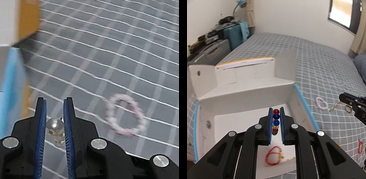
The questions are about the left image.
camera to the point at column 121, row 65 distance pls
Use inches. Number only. 15.4
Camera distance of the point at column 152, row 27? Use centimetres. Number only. 46.8
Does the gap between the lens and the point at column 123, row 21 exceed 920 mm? no
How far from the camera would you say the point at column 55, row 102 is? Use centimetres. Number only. 33.6
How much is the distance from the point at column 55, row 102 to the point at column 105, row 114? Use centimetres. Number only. 8.6
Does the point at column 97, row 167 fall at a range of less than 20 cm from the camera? yes
